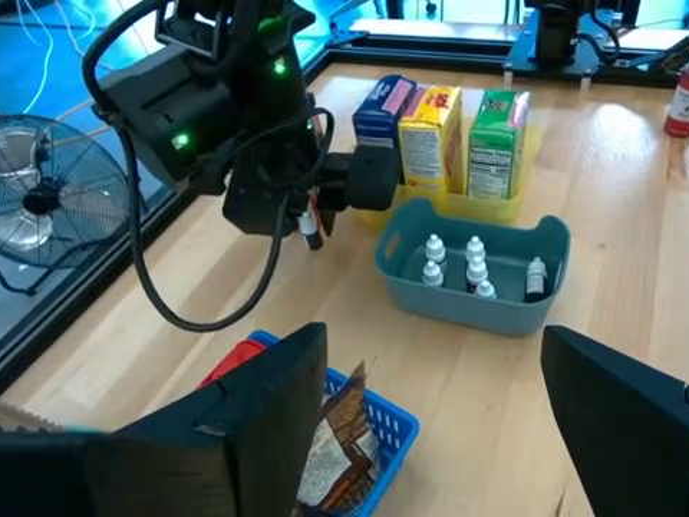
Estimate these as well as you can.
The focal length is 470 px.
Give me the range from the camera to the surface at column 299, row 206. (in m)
0.366

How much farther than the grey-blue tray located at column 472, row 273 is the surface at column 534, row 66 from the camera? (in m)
0.244

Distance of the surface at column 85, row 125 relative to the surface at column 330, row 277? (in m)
2.832

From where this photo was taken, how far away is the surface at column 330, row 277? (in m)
0.472

